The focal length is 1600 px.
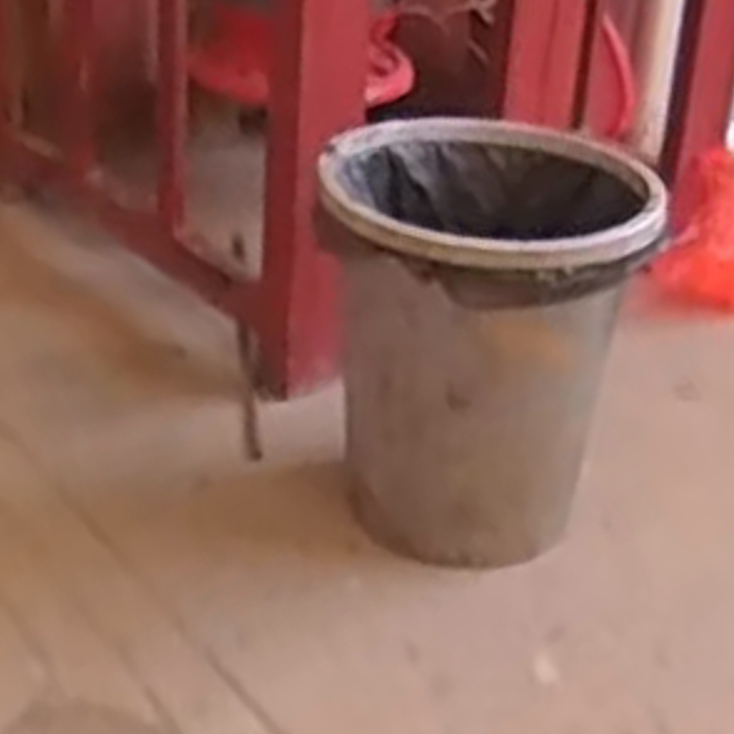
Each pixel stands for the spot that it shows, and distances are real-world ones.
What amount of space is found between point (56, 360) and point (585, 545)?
0.532 m

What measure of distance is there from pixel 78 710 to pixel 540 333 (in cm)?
43.2

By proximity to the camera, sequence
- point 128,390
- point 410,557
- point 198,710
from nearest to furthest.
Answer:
point 198,710 < point 410,557 < point 128,390

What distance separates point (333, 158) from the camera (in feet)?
4.128

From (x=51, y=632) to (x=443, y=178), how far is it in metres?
0.489

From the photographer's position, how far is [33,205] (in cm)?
183.8

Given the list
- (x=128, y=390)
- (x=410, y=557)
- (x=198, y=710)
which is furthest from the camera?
(x=128, y=390)

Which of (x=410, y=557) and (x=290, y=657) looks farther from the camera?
(x=410, y=557)

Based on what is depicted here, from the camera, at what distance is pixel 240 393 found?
148.8 centimetres

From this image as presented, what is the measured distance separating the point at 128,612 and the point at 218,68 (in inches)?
30.19

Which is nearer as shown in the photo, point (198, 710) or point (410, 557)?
point (198, 710)

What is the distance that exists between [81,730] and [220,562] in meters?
0.213

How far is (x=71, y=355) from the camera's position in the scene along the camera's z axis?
5.023 feet

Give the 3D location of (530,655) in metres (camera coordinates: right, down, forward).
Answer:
(0.120, 0.213, 1.212)

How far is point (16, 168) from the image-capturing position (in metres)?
1.834

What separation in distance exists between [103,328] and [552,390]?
53.7 centimetres

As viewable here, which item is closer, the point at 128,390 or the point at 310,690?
the point at 310,690

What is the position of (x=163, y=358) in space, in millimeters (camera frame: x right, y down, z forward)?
(-198, -9, 1545)

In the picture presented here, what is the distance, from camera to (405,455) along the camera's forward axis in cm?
124.6

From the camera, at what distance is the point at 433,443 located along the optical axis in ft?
4.041

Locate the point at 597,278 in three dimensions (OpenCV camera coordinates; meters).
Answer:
(0.166, -0.065, 1.170)

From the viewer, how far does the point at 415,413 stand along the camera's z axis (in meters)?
1.219

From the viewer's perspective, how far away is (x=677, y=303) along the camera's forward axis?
1.738m
